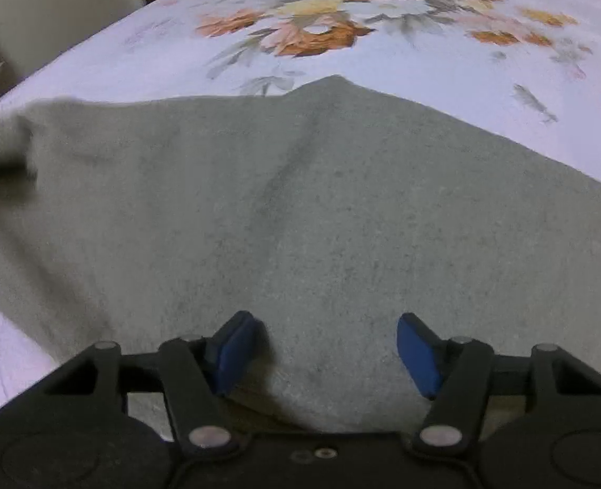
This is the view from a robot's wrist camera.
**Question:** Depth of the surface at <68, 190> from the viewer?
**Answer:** about 0.245m

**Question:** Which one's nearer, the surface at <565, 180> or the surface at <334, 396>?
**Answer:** the surface at <334, 396>

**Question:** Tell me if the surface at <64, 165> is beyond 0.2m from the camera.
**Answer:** yes

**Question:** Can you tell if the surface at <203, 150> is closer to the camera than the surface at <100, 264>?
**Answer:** no

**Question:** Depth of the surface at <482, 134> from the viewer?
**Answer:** about 0.219m

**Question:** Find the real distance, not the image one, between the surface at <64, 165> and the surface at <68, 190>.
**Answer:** about 0.030m

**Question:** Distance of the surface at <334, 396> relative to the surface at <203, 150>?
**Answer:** about 0.180m

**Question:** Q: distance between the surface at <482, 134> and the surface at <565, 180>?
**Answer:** about 0.060m

